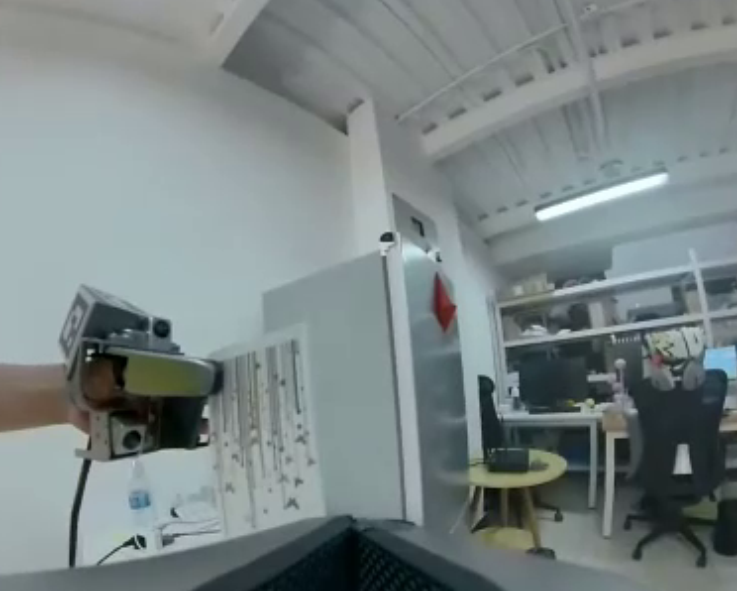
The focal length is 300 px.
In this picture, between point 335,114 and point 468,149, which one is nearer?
point 335,114

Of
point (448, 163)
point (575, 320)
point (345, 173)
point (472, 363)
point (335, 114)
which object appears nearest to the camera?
point (345, 173)

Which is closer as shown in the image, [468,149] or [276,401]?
[276,401]

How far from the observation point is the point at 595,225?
3.02 meters

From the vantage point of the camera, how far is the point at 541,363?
8.158 ft

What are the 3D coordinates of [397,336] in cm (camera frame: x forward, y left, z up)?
(72.9, -7.0, -9.7)

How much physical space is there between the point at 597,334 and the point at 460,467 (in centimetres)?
241.8

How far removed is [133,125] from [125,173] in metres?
0.24

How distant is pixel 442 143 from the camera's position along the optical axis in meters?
2.17

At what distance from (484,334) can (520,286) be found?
0.68 metres

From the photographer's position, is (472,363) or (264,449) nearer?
(264,449)

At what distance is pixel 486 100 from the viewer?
196.6 cm

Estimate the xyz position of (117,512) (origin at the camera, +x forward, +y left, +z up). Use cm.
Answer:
(54.5, 72.4, -57.9)

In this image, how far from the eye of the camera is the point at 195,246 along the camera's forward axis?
1018 mm

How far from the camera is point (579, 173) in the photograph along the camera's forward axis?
263.8 centimetres

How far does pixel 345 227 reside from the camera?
5.587 feet

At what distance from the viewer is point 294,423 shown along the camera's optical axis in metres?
0.14

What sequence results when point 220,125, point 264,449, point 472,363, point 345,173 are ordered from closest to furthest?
point 264,449
point 220,125
point 345,173
point 472,363

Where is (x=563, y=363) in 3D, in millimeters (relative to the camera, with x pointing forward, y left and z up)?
(2346, -1708, -522)

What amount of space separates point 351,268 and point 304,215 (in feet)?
2.50

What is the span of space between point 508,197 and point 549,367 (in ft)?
6.01

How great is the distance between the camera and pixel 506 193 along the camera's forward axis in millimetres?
3094

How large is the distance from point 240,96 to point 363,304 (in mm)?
1372
